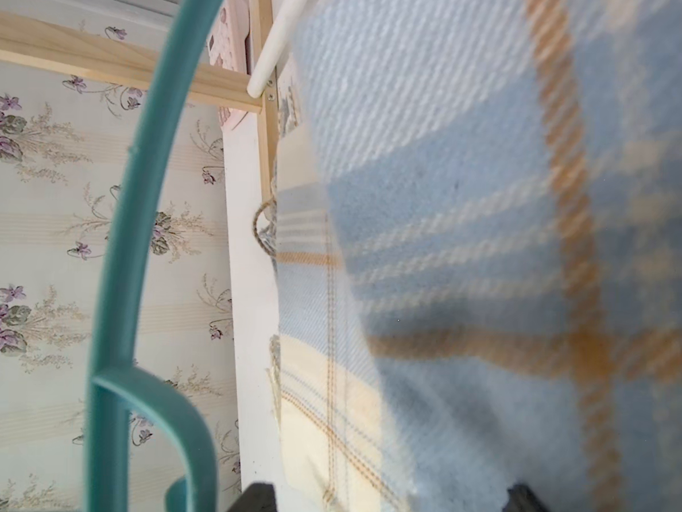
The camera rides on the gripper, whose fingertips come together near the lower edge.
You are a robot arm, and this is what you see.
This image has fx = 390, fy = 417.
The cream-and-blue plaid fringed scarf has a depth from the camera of 6.5cm.
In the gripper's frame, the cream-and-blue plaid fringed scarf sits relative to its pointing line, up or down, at 8.9cm up.
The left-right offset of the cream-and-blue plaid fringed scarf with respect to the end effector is 4.6cm right.
